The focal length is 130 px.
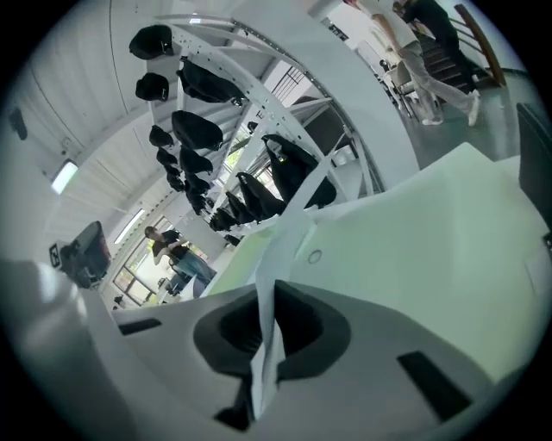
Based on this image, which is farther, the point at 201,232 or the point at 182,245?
the point at 201,232

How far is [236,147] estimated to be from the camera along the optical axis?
545.8 centimetres

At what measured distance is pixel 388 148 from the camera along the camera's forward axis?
46.9 cm

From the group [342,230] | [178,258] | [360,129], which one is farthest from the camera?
[178,258]

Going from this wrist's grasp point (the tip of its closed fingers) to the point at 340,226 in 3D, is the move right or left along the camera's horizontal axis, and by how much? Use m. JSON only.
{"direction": "right", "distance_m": 0.132}

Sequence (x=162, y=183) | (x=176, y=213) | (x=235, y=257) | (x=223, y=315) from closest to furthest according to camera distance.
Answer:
(x=223, y=315), (x=235, y=257), (x=162, y=183), (x=176, y=213)

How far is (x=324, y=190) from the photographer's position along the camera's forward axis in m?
0.331

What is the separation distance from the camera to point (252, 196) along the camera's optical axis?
53.4cm

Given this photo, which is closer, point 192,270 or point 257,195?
point 257,195

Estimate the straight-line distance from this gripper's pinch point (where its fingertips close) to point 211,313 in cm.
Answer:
5.8

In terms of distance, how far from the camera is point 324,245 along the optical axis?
0.228 meters

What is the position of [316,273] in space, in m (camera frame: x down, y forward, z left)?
(0.091, 0.196, -0.066)

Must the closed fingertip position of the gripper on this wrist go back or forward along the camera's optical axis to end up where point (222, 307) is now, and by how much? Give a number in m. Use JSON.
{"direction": "back", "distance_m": 0.043}

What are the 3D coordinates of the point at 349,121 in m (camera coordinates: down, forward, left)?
(-0.554, 0.578, -0.424)

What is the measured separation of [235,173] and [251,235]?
0.331 m

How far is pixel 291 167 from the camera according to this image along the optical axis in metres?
0.332

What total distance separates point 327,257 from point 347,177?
25.22 inches

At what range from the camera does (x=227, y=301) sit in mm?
70

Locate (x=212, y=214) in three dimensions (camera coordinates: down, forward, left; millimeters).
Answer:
(-37, 1522, 781)

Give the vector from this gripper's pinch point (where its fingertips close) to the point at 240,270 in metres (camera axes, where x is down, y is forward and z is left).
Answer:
(0.080, 0.203, 0.082)

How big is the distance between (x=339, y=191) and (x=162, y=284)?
501.0 centimetres

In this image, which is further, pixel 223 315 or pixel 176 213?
pixel 176 213

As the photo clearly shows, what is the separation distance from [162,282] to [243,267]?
15.706ft

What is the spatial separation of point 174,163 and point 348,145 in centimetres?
143.6

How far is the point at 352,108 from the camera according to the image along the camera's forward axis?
440 mm

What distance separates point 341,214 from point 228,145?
1467 millimetres

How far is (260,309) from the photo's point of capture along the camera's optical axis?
8.2cm
